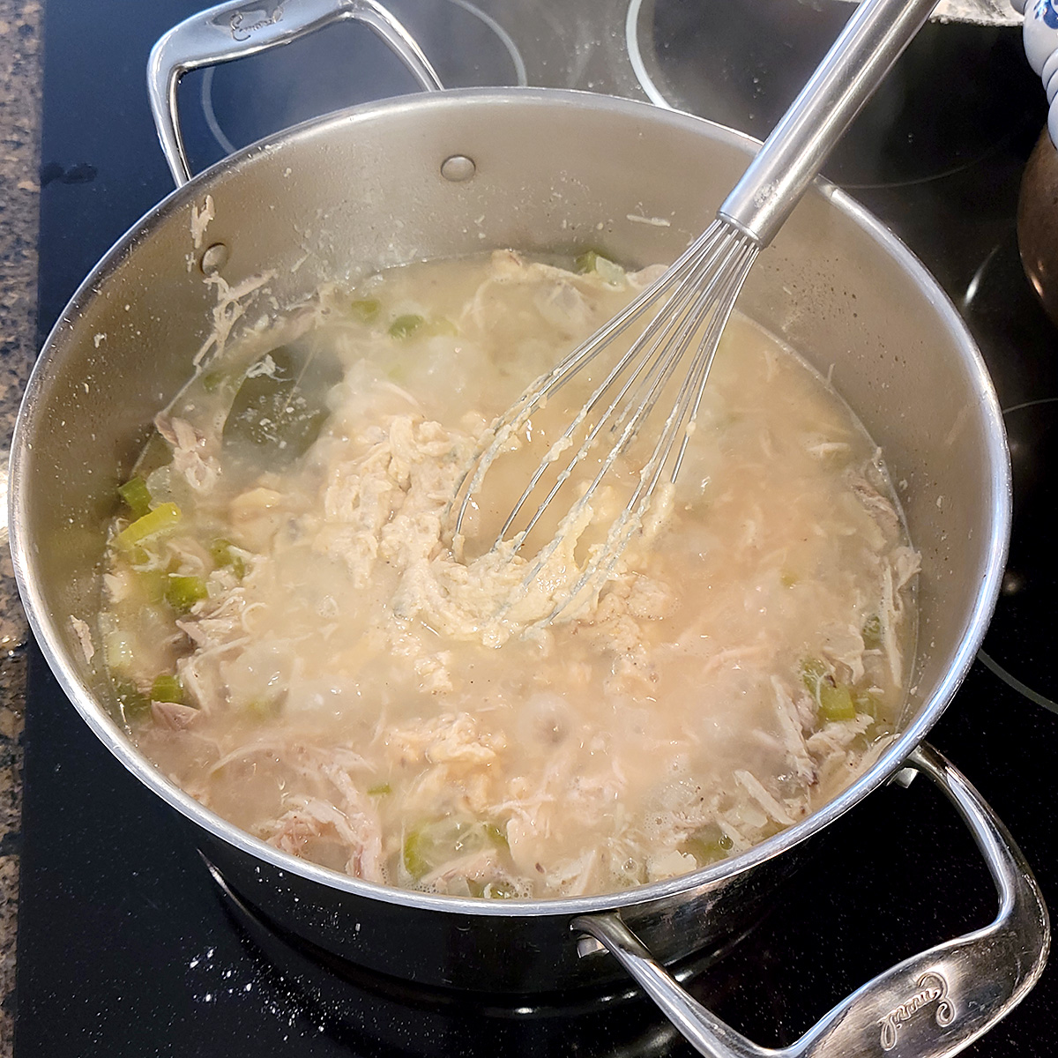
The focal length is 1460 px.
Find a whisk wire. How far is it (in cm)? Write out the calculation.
Position in the image: (662, 443)
Opposite edges: (548, 621), (757, 249)
Size in pixels = sqrt((757 - 548)**2 + (621 - 249)**2) = 427 px
Physical size ~ 13.7 cm
Depth = focal length * physical size / size in pixels = 1460 * 13.7 / 427 = 46.8 cm
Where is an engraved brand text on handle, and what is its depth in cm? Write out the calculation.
Position in the image: (915, 1004)
Opposite edges: (882, 1036), (947, 986)
Size in pixels = sqrt((947 - 882)**2 + (1036 - 986)**2) = 82 px
Physical size ~ 1.9 cm
Depth = focal length * physical size / size in pixels = 1460 * 1.9 / 82 = 33.8 cm
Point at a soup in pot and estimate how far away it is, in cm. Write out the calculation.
Position in the image: (469, 657)
Opposite edges: (107, 555), (913, 638)
Size in pixels = sqrt((913 - 107)**2 + (638 - 555)**2) = 810 px
Physical size ~ 26.0 cm
Depth = focal length * physical size / size in pixels = 1460 * 26.0 / 810 = 46.9 cm
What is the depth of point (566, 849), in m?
0.427
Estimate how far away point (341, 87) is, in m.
0.563
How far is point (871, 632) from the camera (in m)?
0.474
